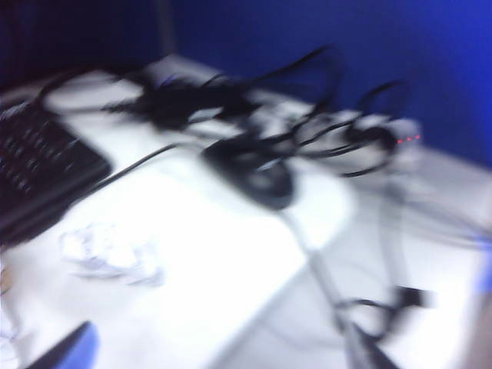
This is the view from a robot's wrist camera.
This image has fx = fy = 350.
[INFO] the keyboard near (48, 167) approach-axis distance ahead of gripper: 22 centimetres
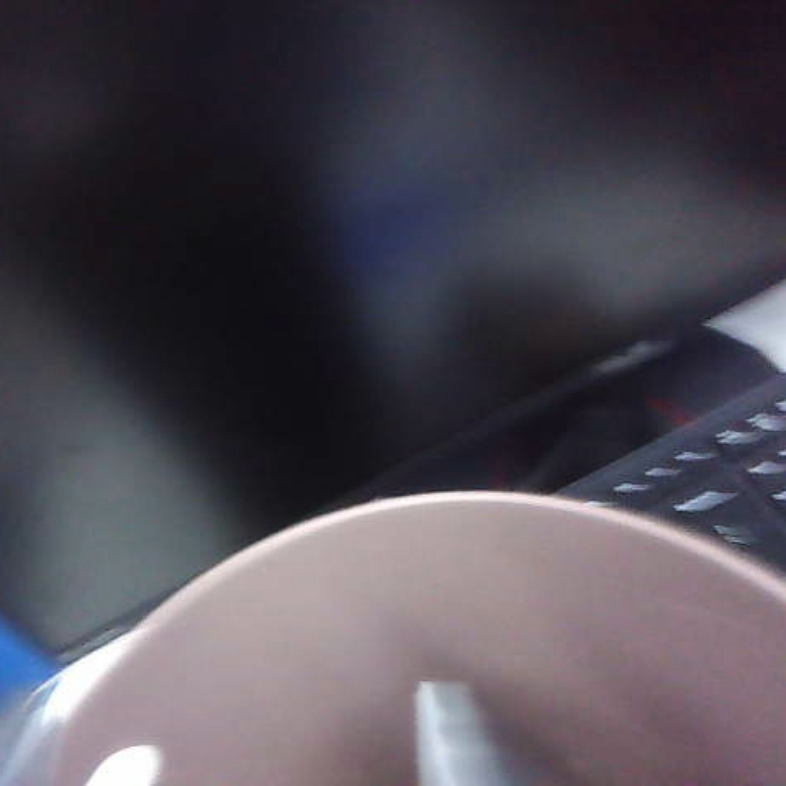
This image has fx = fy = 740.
[INFO] the keyboard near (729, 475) approach-axis distance ahead of gripper: 27 centimetres
